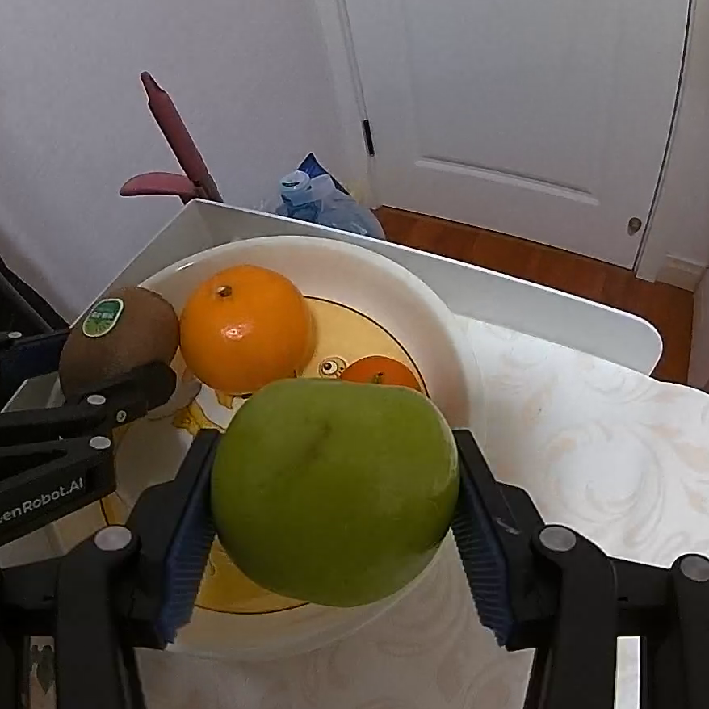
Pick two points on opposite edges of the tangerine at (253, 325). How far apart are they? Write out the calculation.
Real size ≈ 5.9 cm
Endpoints: (182, 353), (306, 305)
Apparent size = √((306 - 182)² + (353 - 305)²) = 133 px
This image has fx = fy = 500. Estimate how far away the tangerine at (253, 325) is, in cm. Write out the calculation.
Depth = focal length · real size / apparent size = 500 · 5.9 / 133 = 22.2 cm
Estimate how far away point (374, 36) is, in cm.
101.4
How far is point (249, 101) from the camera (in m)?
0.933
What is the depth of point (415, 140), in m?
1.203
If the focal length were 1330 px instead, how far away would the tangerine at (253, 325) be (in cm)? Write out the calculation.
Depth = focal length · real size / apparent size = 1330 · 5.9 / 133 = 59.0 cm
